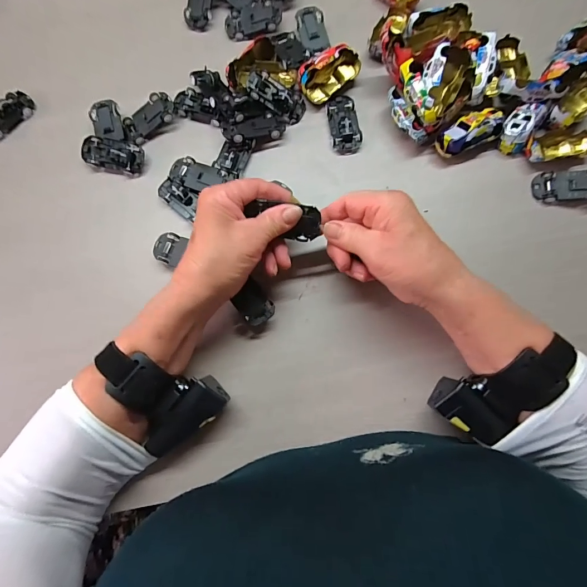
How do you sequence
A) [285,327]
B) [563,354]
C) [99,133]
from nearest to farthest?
1. [563,354]
2. [285,327]
3. [99,133]

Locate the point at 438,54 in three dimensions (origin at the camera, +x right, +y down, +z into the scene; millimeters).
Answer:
(133, -219, 324)

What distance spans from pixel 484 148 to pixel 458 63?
8.5cm

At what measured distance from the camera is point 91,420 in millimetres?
248

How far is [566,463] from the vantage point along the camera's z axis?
254mm

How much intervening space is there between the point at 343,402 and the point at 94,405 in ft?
0.66

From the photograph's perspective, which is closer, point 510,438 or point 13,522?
point 13,522

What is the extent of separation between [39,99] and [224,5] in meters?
0.23

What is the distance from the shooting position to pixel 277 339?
33.1 cm

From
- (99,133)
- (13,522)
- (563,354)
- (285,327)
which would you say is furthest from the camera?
(99,133)

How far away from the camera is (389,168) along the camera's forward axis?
14.23 inches

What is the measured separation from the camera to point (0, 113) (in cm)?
37.8

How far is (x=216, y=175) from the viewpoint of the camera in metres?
0.35

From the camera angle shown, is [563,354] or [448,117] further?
[448,117]

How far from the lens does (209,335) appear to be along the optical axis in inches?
12.73

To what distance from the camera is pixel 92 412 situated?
0.817 ft

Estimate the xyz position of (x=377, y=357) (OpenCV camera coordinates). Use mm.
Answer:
(77, 59, 325)

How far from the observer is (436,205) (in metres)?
0.35

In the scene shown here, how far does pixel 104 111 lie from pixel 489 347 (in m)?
0.42

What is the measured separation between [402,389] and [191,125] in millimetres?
344

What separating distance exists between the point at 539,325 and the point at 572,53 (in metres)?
0.28

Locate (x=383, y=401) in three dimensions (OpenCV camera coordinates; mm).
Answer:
(81, 97, 317)

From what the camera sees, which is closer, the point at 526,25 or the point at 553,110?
the point at 553,110
